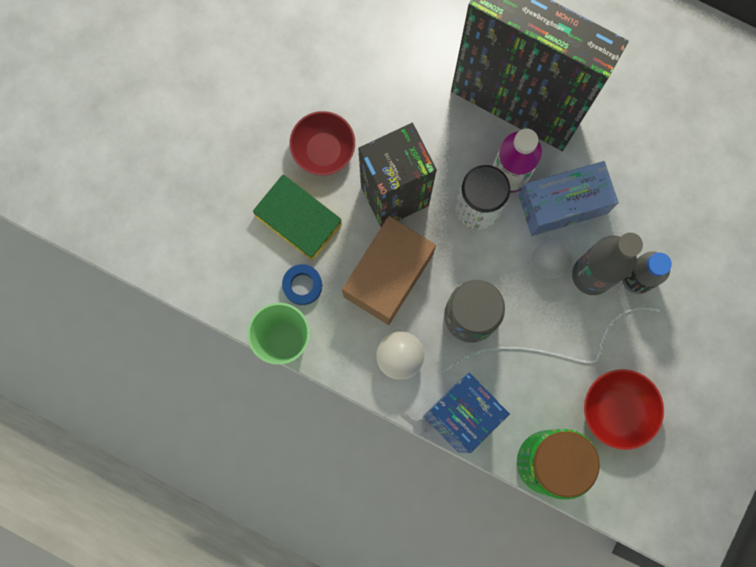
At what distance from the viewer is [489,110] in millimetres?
1543

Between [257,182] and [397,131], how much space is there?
28.8 centimetres

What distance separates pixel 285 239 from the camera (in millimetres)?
1517

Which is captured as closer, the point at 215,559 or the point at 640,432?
the point at 640,432

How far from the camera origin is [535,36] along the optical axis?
1.243 m

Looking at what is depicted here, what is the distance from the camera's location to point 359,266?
143.7 centimetres

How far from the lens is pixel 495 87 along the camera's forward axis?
145.0 cm

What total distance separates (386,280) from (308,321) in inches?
5.68

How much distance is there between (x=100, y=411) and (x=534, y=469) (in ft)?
3.627

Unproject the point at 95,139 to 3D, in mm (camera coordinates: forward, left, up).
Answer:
(1547, 415, 211)

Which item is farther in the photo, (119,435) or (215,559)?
(119,435)

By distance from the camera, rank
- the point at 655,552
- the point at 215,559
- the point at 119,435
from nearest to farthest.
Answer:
the point at 655,552 < the point at 215,559 < the point at 119,435

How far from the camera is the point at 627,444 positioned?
145.8 centimetres

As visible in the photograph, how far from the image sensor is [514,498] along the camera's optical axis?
210.9cm

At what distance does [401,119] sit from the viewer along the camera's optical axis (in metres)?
1.552

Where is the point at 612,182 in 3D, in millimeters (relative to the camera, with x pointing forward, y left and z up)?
(1537, -342, 147)

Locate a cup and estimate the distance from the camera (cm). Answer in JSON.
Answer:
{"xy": [278, 333], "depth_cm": 150.0}

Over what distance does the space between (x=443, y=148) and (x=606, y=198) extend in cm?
25.0
